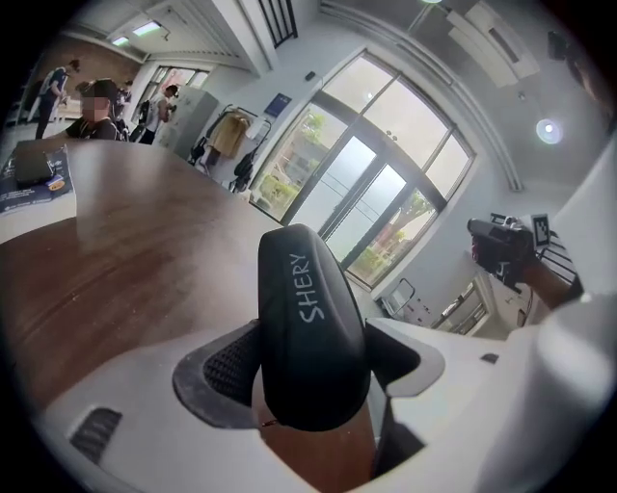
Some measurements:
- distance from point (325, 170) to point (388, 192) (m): 1.31
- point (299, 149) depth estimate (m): 2.50
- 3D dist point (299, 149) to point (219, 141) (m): 1.44
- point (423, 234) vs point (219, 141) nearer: point (219, 141)
